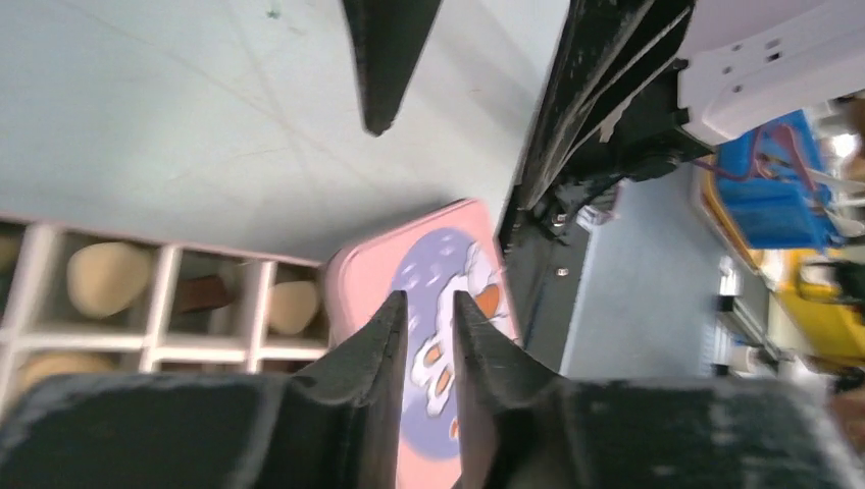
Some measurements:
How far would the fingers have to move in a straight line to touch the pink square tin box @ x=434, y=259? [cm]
15.8 centimetres

